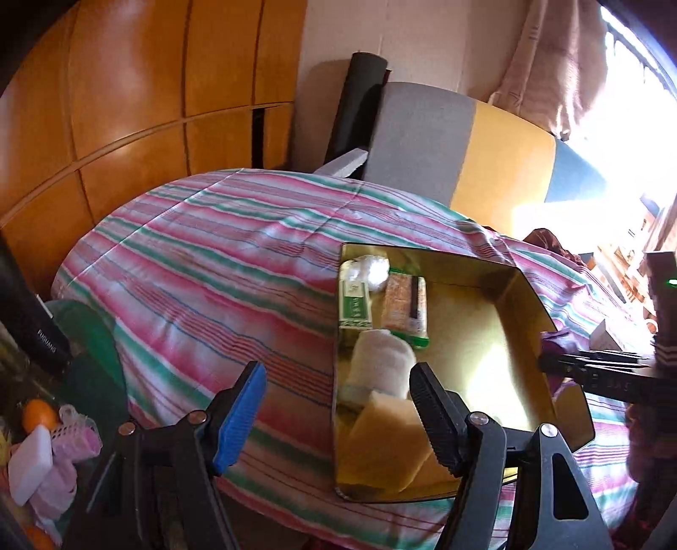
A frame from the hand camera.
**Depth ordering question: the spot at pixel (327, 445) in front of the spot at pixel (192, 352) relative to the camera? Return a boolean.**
True

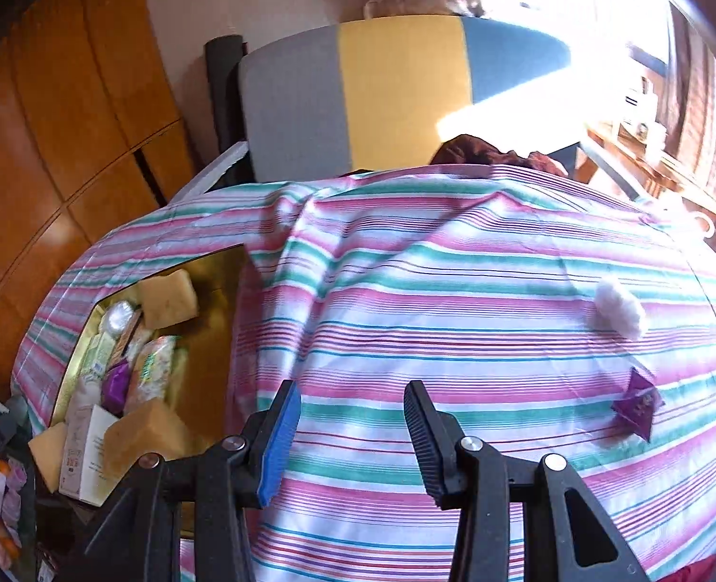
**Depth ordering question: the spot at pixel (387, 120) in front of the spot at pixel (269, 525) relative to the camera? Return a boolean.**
False

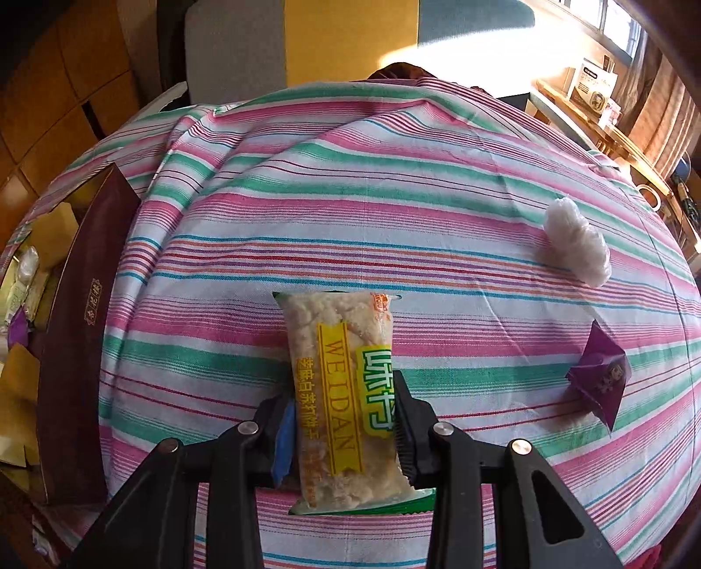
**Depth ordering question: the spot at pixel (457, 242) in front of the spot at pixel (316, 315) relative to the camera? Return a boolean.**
False

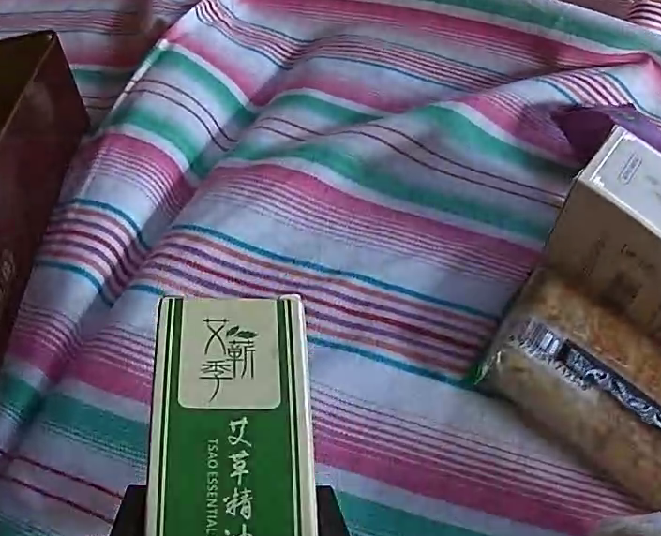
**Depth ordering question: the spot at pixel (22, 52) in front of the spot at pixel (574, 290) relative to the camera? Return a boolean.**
False

